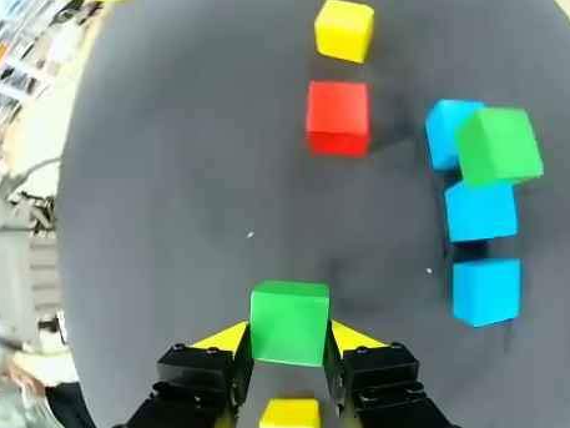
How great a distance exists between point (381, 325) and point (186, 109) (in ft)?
0.63

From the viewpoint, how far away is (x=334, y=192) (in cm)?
14.4

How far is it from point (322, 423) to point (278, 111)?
0.20 m

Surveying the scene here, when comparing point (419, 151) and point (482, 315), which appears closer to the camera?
point (482, 315)

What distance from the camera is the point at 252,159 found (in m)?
0.16

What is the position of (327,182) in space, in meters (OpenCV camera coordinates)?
(0.024, -0.018, 0.146)

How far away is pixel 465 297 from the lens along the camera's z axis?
4.19 inches

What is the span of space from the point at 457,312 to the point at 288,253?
10.2 cm

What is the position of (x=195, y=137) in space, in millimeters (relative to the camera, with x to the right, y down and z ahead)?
(-61, -52, 168)

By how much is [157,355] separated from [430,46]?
0.988 feet

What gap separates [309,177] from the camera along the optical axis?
148mm

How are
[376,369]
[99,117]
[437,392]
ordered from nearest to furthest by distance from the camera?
[376,369] < [437,392] < [99,117]

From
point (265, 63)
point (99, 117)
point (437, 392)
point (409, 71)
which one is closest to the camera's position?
point (437, 392)

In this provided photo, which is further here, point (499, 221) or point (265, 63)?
point (265, 63)

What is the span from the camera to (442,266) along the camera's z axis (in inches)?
4.98

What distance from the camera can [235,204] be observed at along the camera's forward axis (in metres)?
0.16

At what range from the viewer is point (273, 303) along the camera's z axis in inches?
3.82

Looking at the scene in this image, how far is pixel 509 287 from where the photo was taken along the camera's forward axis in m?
0.09

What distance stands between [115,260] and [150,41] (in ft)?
0.69

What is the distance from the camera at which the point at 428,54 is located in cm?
14.3

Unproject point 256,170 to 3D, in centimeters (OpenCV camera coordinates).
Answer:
(-1.7, -2.6, 15.6)

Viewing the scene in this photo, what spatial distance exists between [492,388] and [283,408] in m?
0.14

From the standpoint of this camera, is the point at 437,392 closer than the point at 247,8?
Yes
